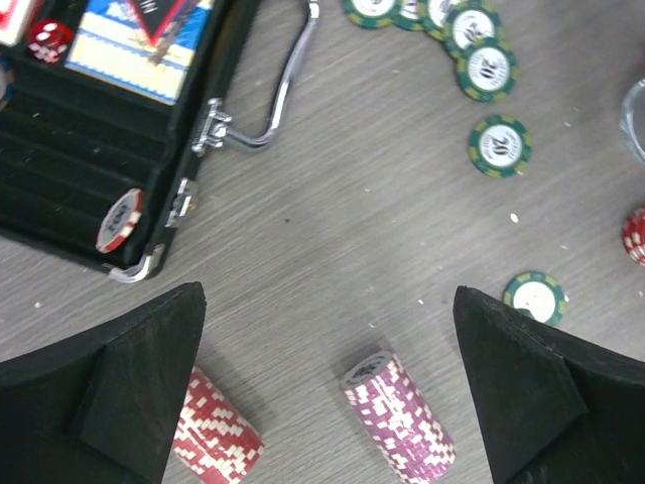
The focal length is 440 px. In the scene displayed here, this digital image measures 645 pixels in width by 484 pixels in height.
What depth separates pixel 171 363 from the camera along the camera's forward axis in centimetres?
12.3

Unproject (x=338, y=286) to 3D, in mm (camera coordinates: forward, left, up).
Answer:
(276, -10, -28)

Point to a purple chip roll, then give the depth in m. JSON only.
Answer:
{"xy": [400, 415], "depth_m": 0.236}

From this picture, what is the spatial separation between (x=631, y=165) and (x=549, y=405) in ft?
0.861

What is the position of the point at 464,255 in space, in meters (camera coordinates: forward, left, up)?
(0.276, -0.091, -0.009)

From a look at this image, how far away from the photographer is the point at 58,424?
2.89 inches

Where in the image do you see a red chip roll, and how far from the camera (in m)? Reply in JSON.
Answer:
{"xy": [217, 440], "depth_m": 0.238}

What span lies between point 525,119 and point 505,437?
23.0 cm

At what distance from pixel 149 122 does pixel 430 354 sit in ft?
0.736

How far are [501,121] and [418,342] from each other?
0.150 meters

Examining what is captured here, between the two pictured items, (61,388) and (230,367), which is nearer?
(61,388)

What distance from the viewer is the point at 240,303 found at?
276mm

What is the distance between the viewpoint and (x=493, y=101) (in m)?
0.276

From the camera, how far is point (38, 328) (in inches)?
10.86

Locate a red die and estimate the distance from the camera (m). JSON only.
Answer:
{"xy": [49, 37], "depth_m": 0.249}

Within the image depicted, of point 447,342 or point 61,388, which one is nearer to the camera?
point 61,388

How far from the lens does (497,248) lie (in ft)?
0.905

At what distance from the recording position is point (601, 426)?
2.64 inches

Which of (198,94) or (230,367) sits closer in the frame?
(198,94)

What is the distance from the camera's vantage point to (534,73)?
27.7 centimetres
